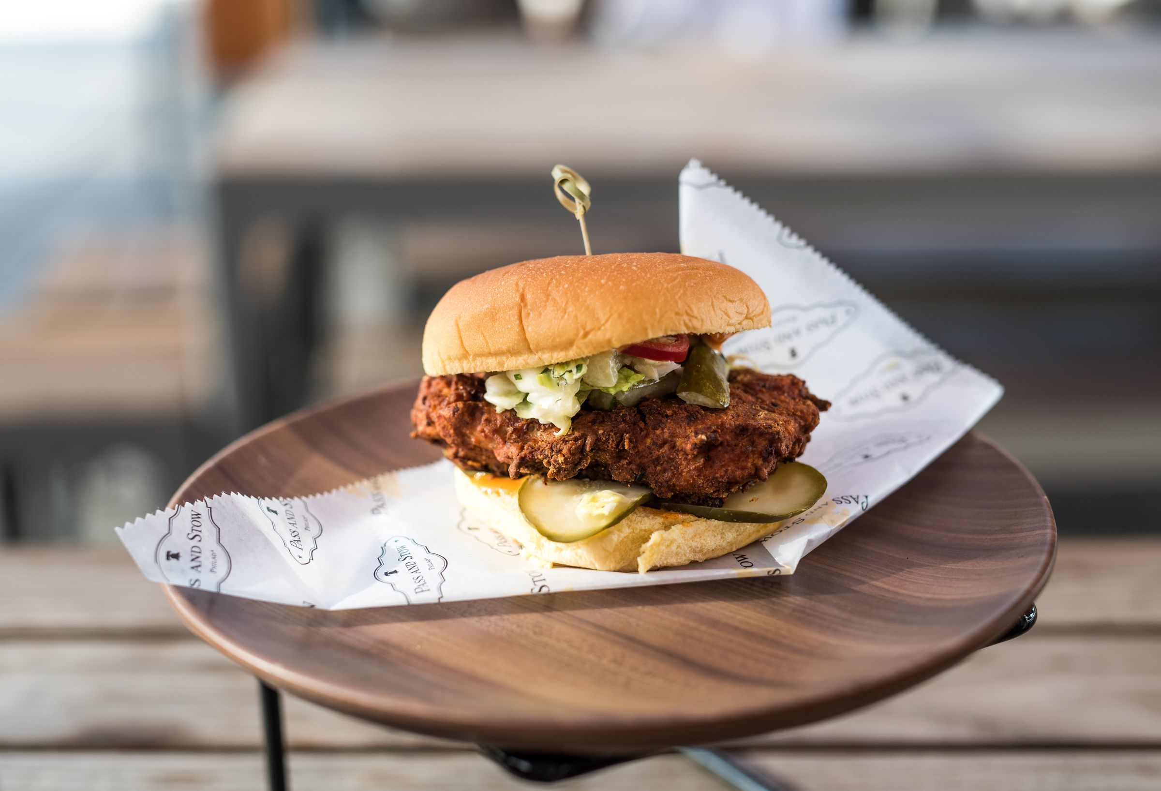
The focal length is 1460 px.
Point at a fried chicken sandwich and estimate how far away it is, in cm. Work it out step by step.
Position in the image: (613, 410)
Edge pixels: (425, 351), (822, 480)
Span in the image = sqrt((822 - 425)**2 + (480 - 351)**2) = 417 px
Actual span ~ 13.2 cm
Depth = focal length * actual span / span in the image = 1460 * 13.2 / 417 = 46.2 cm
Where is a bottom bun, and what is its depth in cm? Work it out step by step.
Position in the image: (616, 540)
Edge pixels: (467, 512), (771, 531)
Span in the image = sqrt((771 - 467)**2 + (531 - 512)**2) = 305 px
Actual span ~ 9.5 cm
Depth = focal length * actual span / span in the image = 1460 * 9.5 / 305 = 45.5 cm
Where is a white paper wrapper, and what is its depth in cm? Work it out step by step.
Position in the image: (480, 559)
Edge pixels: (145, 573), (939, 350)
Span in the image = sqrt((939 - 145)**2 + (573 - 350)**2) = 825 px
Actual span ~ 27.8 cm
Depth = focal length * actual span / span in the image = 1460 * 27.8 / 825 = 49.2 cm
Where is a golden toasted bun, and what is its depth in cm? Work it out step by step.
Position in the image: (584, 309)
Edge pixels: (424, 330), (756, 286)
Span in the image = sqrt((756 - 424)**2 + (330 - 286)**2) = 335 px
Actual span ~ 10.5 cm
Depth = focal length * actual span / span in the image = 1460 * 10.5 / 335 = 45.8 cm
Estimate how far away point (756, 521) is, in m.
0.447
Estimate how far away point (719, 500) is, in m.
0.455
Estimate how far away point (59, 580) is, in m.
0.612
